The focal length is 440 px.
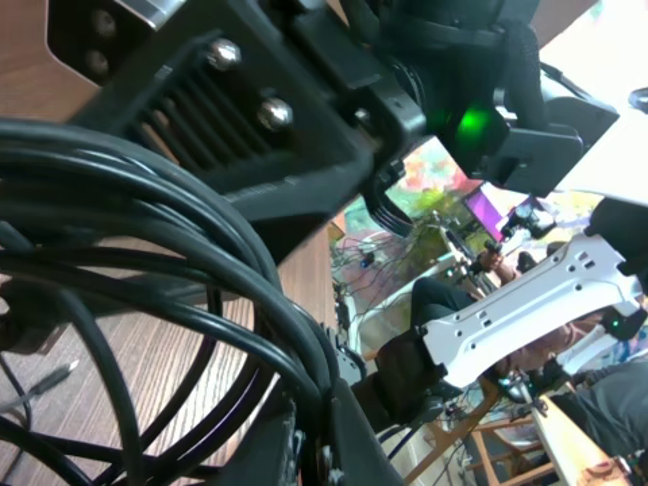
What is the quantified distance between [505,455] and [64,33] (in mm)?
2982

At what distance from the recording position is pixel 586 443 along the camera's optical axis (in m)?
1.75

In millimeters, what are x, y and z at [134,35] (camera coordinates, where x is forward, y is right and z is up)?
(148, -65, 71)

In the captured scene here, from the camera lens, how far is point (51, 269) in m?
0.08

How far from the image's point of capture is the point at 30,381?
0.950ft

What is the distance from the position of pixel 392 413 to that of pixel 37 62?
56.2 centimetres

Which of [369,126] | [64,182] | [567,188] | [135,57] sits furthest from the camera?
[567,188]

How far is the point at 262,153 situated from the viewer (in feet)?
0.35

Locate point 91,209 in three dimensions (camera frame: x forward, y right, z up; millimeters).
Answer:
(80, -43, 6)

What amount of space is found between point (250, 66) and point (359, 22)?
8.9 centimetres

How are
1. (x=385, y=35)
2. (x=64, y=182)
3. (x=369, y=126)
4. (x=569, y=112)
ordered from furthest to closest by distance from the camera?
(x=569, y=112) → (x=385, y=35) → (x=369, y=126) → (x=64, y=182)

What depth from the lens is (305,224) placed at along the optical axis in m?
0.12

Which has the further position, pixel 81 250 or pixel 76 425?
pixel 76 425

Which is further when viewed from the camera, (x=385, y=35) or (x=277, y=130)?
(x=385, y=35)

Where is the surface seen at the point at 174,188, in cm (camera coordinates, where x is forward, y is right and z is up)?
(8.3, -2.8, 1.0)

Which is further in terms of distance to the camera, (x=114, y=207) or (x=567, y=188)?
(x=567, y=188)

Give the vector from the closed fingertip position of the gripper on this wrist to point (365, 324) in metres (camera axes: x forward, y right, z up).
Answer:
(2.477, 0.243, -0.445)

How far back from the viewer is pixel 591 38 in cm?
212.4

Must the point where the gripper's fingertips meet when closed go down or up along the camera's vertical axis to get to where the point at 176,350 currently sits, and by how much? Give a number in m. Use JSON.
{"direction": "down", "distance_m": 0.067}

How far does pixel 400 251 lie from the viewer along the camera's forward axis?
2.60 meters

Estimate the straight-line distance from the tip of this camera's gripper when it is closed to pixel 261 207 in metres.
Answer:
0.05

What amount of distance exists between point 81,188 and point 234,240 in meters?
0.03

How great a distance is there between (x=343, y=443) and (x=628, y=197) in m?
0.32

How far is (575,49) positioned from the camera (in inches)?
84.44

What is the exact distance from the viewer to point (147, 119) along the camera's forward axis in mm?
105

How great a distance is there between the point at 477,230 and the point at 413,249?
1.254ft

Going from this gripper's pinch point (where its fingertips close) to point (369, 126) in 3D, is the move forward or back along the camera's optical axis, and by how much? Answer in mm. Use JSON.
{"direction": "forward", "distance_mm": 27}
